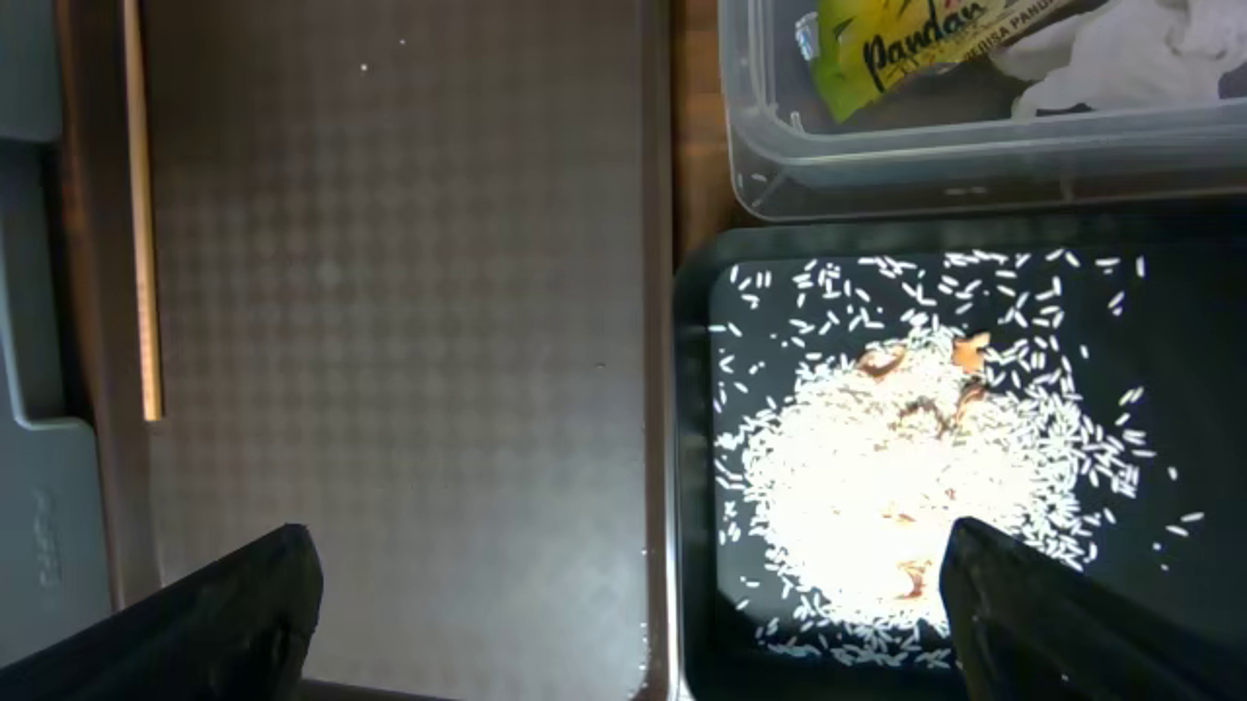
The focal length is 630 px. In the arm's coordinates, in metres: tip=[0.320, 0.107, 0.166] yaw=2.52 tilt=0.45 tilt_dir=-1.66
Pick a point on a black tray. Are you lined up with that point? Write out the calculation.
Black tray: pixel (1179, 232)
Going straight down, the gripper lands at: (718, 412)
Offset right in the picture ~ 0.161 m
Offset up in the picture ~ 0.071 m
Picture right, in the arm's axes = (cos(yaw), sin(yaw)) = (cos(2.52), sin(2.52)) = (-0.813, 0.582)
Picture up, in the arm's axes = (-sin(yaw), cos(yaw)) = (-0.582, -0.813)
Move = offset right * picture right + offset up * picture up = 0.161 * (-0.813, 0.582) + 0.071 * (-0.582, -0.813) = (-0.172, 0.036) m
New position = tip + move = (0.320, 0.107) + (-0.172, 0.036) = (0.148, 0.143) m
Length of the move = sqrt((-0.172)**2 + 0.036**2) = 0.176 m
Lined up (within 0.02 m)? 0.176 >= 0.02, so no
